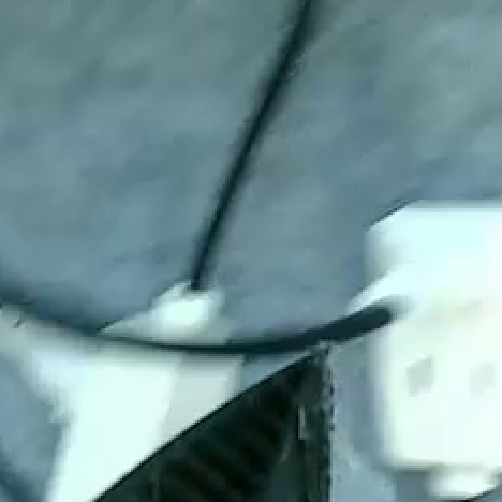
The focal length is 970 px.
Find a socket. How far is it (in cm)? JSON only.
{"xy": [458, 348], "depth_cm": 19.9}
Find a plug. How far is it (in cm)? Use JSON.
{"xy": [110, 391], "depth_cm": 20.0}
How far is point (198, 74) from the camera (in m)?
0.230
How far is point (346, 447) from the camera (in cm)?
22.6
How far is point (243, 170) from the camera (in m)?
0.228
